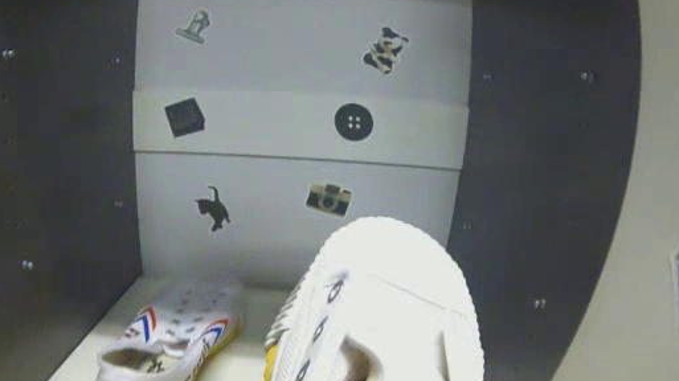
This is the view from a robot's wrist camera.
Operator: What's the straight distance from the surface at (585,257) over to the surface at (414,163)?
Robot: 244mm
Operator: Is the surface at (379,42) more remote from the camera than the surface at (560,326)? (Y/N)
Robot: Y
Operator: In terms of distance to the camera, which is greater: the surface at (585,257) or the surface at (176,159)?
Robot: the surface at (176,159)
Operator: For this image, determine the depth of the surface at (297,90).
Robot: 404mm
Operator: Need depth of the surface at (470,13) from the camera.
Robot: 393mm
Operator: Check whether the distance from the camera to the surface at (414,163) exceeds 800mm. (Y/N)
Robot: N
